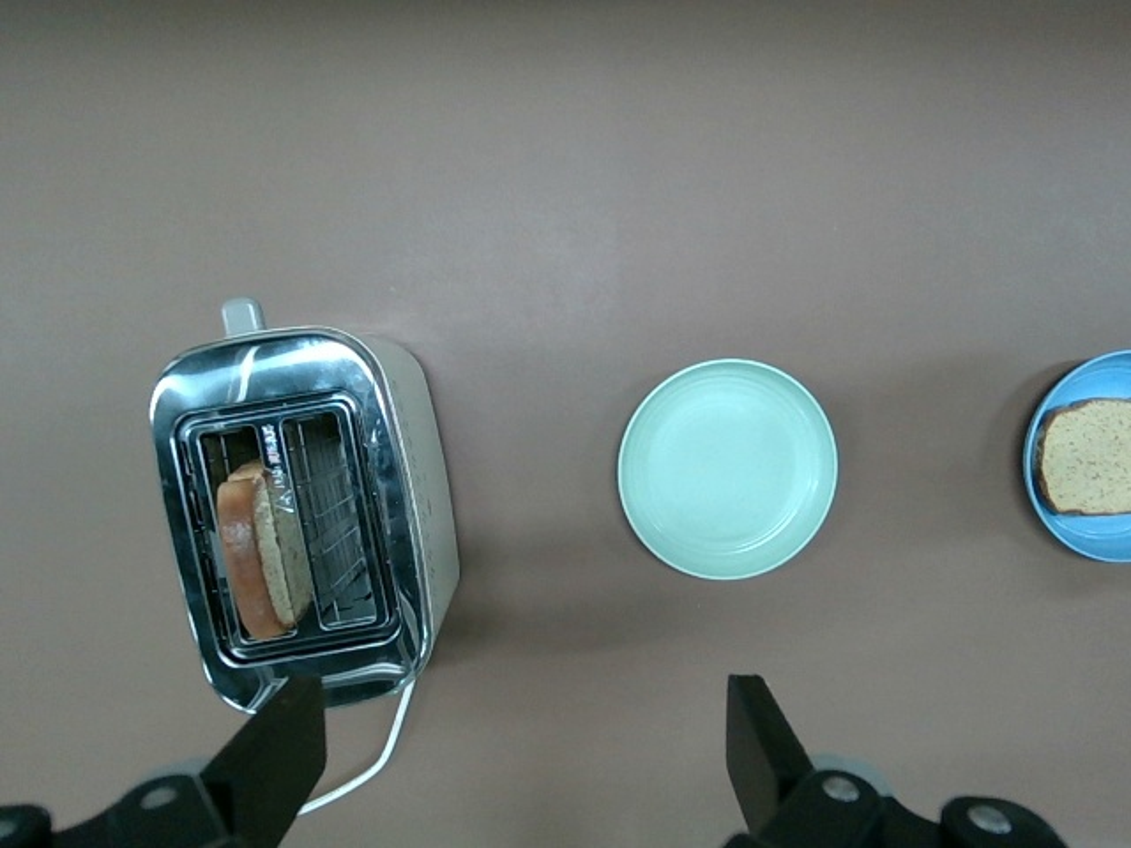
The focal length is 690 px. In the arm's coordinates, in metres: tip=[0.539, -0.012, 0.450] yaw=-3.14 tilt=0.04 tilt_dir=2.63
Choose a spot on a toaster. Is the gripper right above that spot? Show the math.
Toaster: at (320, 405)
Where the gripper would land: (541, 445)
Gap right in the image ≈ -0.136 m
Gap up in the image ≈ 0.052 m
Image right, in the arm's axes = (cos(yaw), sin(yaw)) = (cos(-3.14), sin(-3.14)) = (-1.000, -0.002)
Image up, in the arm's axes = (-sin(yaw), cos(yaw)) = (0.002, -1.000)
Move = gap right * image right + gap up * image up = -0.136 * (-1.000, -0.002) + 0.052 * (0.002, -1.000) = (0.136, -0.052) m
Goal = tip + move = (0.539, -0.012) + (0.136, -0.052) = (0.675, -0.064) m
Length of the move = sqrt(0.136^2 + (-0.052)^2) = 0.146 m
Lined up (within 0.02 m)? 0.146 >= 0.02, so no
